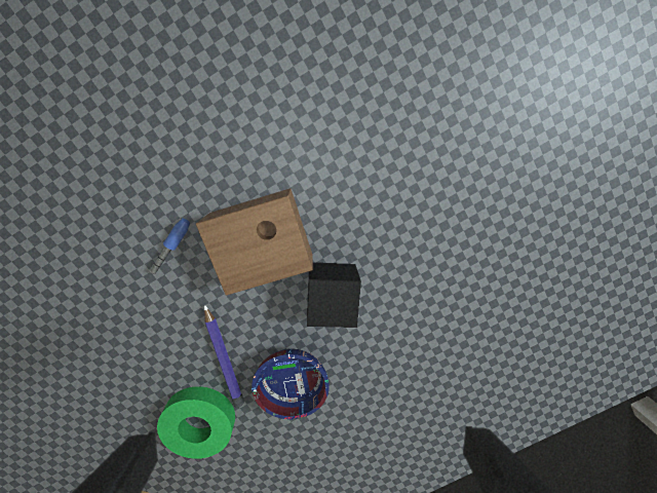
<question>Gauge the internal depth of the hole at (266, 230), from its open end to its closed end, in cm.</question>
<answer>1.1 cm</answer>
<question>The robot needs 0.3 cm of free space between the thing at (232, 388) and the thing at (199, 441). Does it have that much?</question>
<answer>yes</answer>
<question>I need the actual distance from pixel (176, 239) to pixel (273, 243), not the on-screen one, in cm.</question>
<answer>9.0 cm</answer>
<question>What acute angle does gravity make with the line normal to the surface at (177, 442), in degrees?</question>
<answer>1°</answer>
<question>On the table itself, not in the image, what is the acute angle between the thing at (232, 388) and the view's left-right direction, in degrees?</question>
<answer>78°</answer>
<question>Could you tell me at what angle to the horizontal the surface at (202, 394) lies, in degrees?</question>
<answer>90°</answer>
